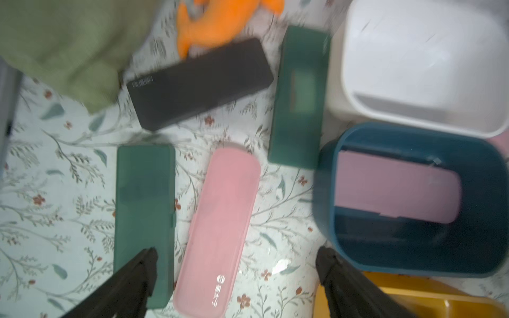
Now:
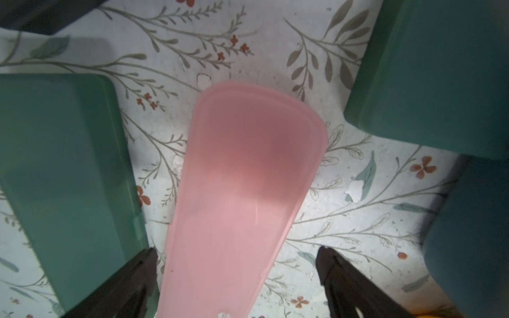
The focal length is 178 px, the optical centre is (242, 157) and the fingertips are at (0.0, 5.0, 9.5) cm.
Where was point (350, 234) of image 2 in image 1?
[282, 218]
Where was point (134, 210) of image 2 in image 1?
[172, 213]
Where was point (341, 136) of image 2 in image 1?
[268, 169]
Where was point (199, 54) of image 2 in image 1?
[212, 140]
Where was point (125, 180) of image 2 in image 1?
[171, 195]
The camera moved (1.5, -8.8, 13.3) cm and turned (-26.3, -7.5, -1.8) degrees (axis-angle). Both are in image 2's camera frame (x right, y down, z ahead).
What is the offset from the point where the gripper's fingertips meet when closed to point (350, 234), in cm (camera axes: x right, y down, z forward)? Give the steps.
Match in image 1: (282, 218)
Lens distortion: small
Without the rotation = (282, 218) rotated by (26.3, 7.5, 1.8) degrees = (304, 136)
Parallax in y = 136 − 234 = -98 px
Pixels from centre = 136 − 157 = -21 px
Depth = (focal length × move down − pixels from centre × move ahead) ÷ parallax = (178 × (-8.8) − (-21) × 13.3) ÷ (-98) = (-1566.4 − (-279.3)) ÷ (-98) = -1287.1 ÷ (-98) = 13.1 cm
Right of the camera ≈ 8.0 cm
Down from the camera ≈ 5.4 cm
Offset = (right, down, depth) − fingertips = (8.0, 5.4, 13.1) − (0.0, 5.0, 9.5) = (8.0, 0.4, 3.6) cm
Between the fingers? no
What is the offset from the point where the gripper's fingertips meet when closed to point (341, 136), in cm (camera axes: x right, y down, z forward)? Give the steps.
Match in image 1: (268, 169)
Lens distortion: small, but non-square pixels can throw off triangulation
Depth ≈ 10.5 cm
Right of the camera = (x − centre x) × depth ÷ focal length = (341 − 242) × 10.5 ÷ 178 = 5.8 cm
Down from the camera = (y − centre y) × depth ÷ focal length = (136 − 157) × 10.5 ÷ 178 = -1.2 cm
Offset = (right, down, depth) − fingertips = (5.8, -1.2, 10.5) − (0.0, 5.0, 9.5) = (5.8, -6.2, 1.0) cm
Between the fingers? no
